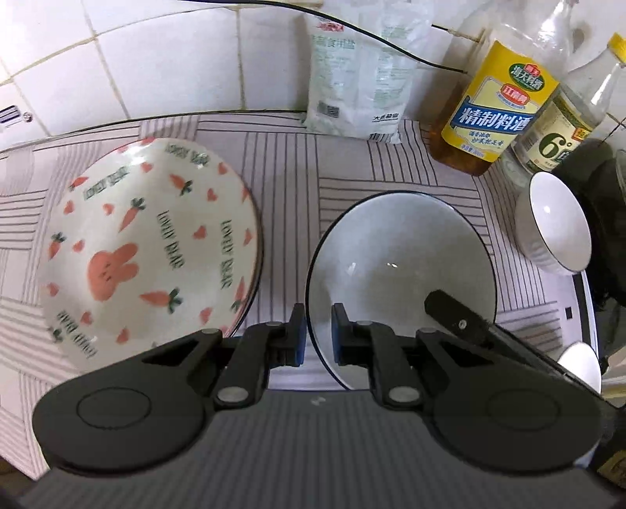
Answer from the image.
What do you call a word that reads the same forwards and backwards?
A palindrome
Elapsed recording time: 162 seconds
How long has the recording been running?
The recording has been running for 162 seconds.
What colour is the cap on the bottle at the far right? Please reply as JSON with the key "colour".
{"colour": "yellow"}
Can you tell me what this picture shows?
A black gripper reaches over a kitchen counter with a striped covering, where dishes, bottles and a plastic bag sit in front of a white tiled wall.
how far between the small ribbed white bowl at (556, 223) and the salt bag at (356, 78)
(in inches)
11.3
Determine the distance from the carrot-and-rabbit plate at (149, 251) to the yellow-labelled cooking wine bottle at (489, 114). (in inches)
12.8
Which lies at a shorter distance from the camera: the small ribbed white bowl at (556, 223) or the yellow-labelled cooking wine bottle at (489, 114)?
yellow-labelled cooking wine bottle
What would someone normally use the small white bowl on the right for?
Holding food or soup
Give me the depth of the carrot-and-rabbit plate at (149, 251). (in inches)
8.2
